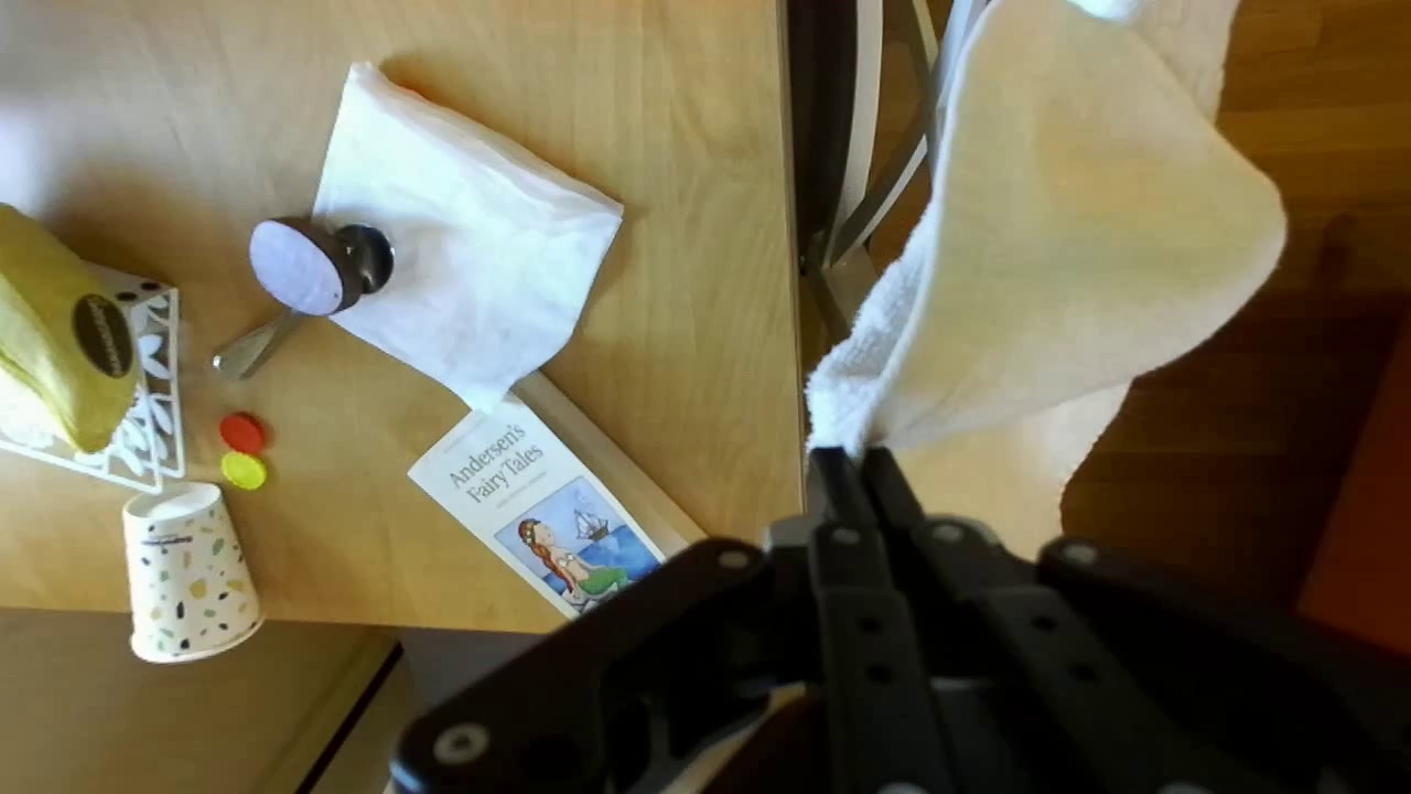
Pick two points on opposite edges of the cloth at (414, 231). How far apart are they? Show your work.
Actual size: about 17.3 cm
Edge pixels: (321, 181), (577, 320)
Size in the image = sqrt((577 - 321)^2 + (320 - 181)^2) = 291 px
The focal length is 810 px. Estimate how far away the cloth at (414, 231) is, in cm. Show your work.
Depth = focal length * actual size / size in the image = 810 * 17.3 / 291 = 48.2 cm
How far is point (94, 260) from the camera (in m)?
0.546
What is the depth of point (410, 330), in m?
0.514
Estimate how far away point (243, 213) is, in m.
0.508
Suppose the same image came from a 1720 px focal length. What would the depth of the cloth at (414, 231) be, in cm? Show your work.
Depth = focal length * actual size / size in the image = 1720 * 17.3 / 291 = 102.3 cm
